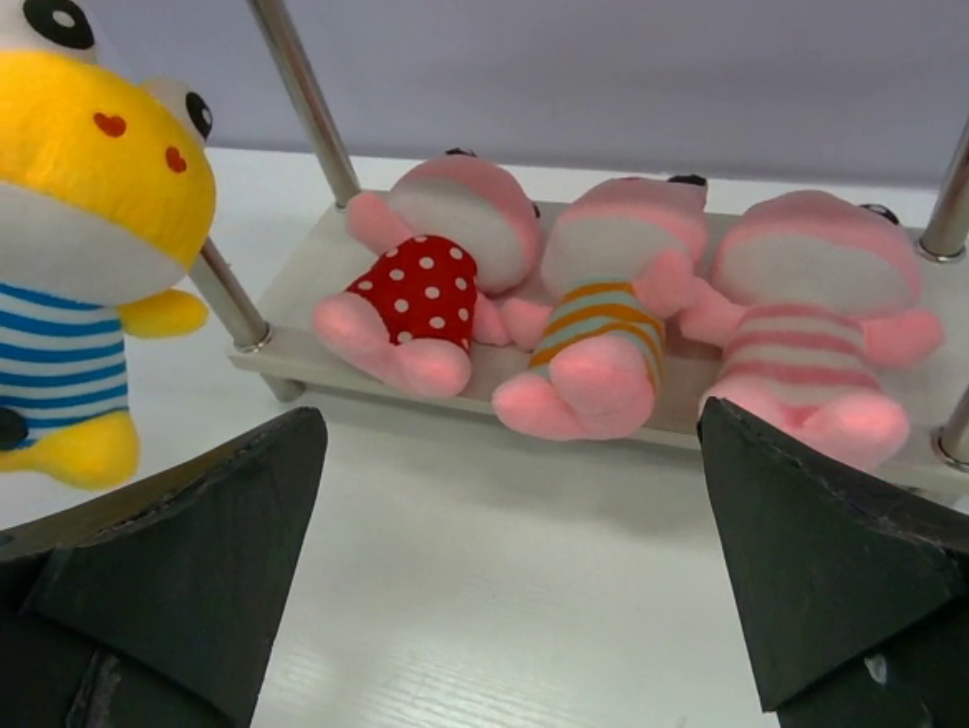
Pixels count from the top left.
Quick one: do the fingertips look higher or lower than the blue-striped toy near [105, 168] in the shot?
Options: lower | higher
lower
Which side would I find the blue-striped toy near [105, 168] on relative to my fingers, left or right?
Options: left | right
left
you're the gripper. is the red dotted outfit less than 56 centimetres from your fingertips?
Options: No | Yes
Yes
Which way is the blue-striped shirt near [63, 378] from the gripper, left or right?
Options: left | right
left
